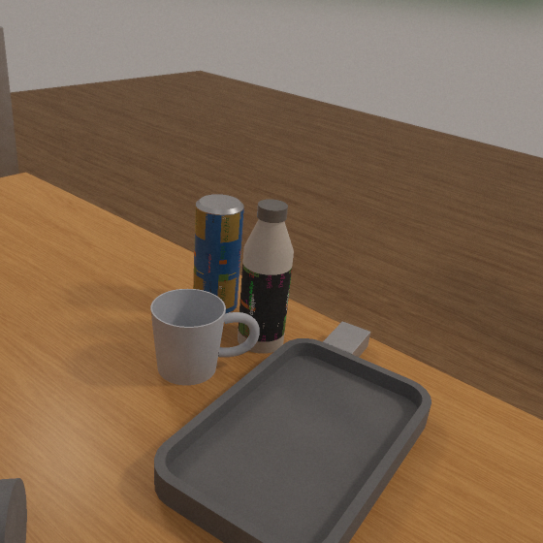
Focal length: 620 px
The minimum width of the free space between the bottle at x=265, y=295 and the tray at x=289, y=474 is 0.7 inches.
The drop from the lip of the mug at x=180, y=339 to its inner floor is 2.6 inches.
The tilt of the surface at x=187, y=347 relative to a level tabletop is 85 deg.
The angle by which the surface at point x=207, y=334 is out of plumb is 5 deg.
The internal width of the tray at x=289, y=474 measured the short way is 5.6 inches.
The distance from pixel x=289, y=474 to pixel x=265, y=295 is 7.5 inches.
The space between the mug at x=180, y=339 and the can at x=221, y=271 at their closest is 2.4 inches.
